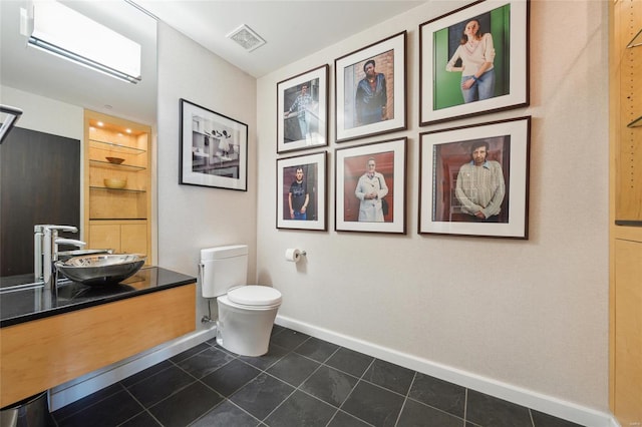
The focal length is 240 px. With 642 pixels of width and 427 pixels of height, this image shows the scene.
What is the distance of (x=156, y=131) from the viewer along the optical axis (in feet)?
5.91

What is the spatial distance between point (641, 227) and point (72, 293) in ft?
8.28

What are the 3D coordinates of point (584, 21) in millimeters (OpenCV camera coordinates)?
(1358, -991, 1257)

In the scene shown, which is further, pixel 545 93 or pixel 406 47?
pixel 406 47

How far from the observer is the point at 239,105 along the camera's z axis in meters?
2.38

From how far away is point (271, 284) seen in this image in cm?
246

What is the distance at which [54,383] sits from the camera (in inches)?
37.1

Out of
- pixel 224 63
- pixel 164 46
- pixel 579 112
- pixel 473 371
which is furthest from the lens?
pixel 224 63

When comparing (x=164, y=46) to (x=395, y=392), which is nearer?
(x=395, y=392)

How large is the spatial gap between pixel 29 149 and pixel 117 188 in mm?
411

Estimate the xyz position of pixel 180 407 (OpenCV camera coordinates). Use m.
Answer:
(-0.79, 1.09, 1.37)

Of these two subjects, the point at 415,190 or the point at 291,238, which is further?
the point at 291,238

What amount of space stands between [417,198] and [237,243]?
5.54 ft

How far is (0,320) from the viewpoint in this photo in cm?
82

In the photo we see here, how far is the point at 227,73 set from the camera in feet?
7.47

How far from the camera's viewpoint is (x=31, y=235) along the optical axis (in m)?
1.25

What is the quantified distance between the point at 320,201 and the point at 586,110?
1.68 metres

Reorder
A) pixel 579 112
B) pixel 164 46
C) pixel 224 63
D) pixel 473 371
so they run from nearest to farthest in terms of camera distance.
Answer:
1. pixel 579 112
2. pixel 473 371
3. pixel 164 46
4. pixel 224 63

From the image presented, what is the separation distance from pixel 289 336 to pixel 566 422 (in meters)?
1.81

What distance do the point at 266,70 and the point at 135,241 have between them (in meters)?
1.92

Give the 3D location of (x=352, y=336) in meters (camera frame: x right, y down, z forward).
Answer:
(0.26, 1.00, 1.99)

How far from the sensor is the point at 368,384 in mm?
1569

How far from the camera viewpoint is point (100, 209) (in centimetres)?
148
